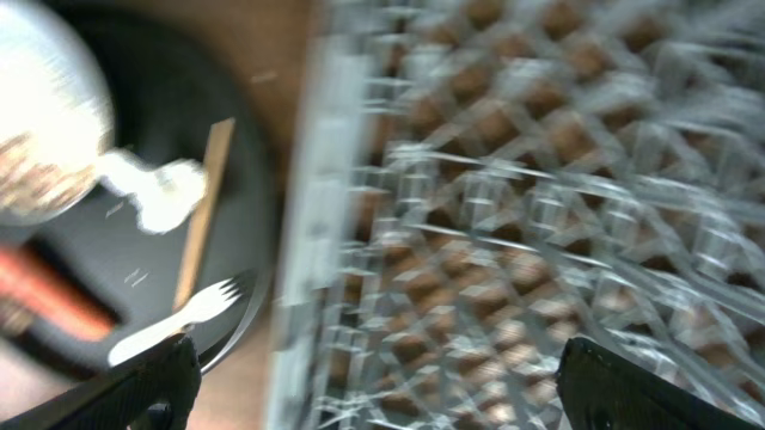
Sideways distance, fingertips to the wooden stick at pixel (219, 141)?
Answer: Left 14.1 centimeters
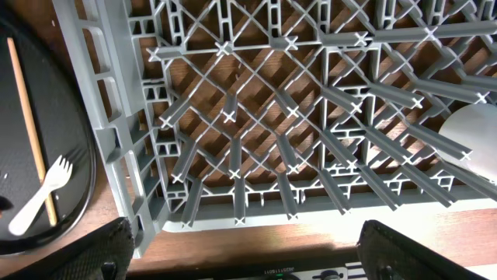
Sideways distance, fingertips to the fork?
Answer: Left 24.4 centimeters
